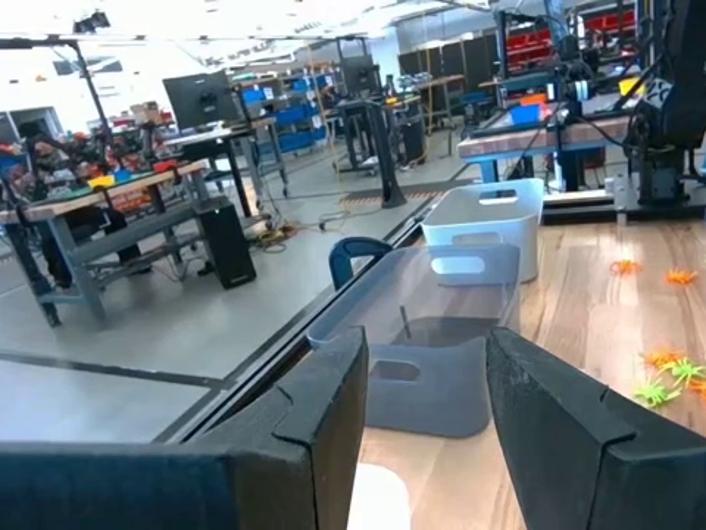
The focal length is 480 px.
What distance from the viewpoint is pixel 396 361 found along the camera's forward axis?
1.085ft

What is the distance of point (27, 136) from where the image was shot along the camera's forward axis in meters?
3.244

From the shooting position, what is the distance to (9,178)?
125.03 inches

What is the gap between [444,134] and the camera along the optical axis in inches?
216.88

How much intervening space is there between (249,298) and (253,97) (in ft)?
8.887

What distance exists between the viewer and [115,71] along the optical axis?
4.486 meters

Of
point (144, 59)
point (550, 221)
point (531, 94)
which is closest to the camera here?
point (550, 221)

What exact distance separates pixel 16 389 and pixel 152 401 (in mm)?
1017

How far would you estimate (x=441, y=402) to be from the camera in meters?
0.331

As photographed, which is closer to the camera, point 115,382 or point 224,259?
point 115,382

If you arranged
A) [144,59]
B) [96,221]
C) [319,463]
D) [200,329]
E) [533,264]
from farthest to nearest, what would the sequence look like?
[144,59]
[96,221]
[200,329]
[533,264]
[319,463]

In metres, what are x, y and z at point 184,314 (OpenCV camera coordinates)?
(-1.096, 0.324, 3.203)

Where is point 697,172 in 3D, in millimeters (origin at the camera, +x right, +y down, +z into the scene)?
(497, -133, 646)

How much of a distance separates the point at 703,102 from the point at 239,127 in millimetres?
3582

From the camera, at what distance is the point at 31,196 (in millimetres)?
3141

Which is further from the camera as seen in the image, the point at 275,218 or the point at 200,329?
the point at 275,218

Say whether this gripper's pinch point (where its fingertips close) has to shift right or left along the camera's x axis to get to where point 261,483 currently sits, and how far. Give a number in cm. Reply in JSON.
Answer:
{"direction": "left", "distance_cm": 2.6}

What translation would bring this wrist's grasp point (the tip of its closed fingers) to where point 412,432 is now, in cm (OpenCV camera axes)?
(2.7, 10.7, 25.0)

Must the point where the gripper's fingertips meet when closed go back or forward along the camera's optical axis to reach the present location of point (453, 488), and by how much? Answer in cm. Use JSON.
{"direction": "forward", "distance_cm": 19.2}

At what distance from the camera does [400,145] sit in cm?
537.0

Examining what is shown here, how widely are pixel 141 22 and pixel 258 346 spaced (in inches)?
141.57

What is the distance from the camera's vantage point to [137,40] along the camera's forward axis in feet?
14.738

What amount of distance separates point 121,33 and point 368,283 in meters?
4.930

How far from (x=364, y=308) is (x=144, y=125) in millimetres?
3607

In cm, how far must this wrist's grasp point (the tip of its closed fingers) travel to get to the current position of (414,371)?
24.1

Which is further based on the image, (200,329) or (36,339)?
(36,339)

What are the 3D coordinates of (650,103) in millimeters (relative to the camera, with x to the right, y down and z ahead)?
(388, -210, 590)
